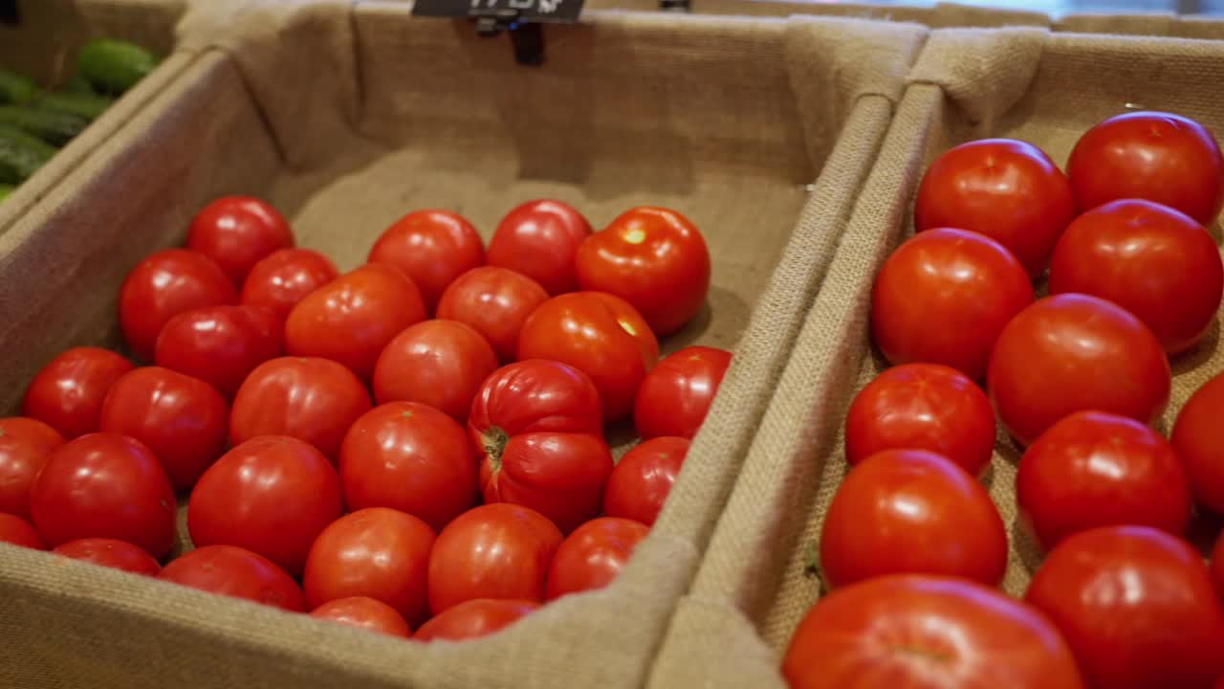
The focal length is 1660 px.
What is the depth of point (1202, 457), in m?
0.712
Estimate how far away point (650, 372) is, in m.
0.900
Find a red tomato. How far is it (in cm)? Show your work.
Pixel: (1075, 366)
Edges: (989, 373), (1163, 358)
Size in the image = sqrt((1163 - 989)^2 + (373 - 358)^2) = 175 px
Physical size: about 7.8 cm
Distance from the camera = focal length * physical size / size in the image = 1660 * 7.8 / 175 = 74.0 cm
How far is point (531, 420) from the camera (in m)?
0.840
